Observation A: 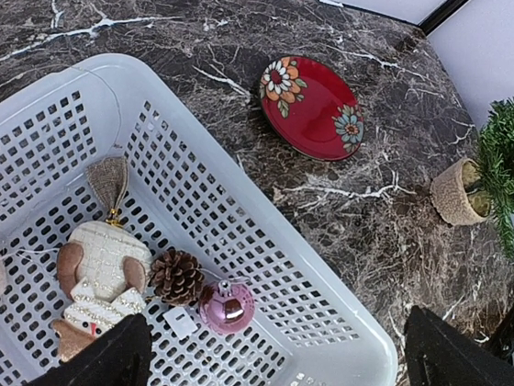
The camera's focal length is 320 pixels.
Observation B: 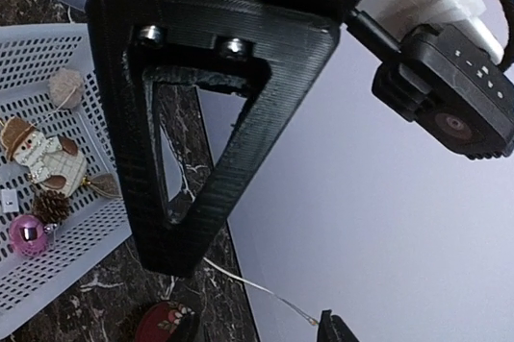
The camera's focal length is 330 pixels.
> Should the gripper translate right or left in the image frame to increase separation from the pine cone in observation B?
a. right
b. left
a.
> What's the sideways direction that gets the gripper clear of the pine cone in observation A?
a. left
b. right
b.
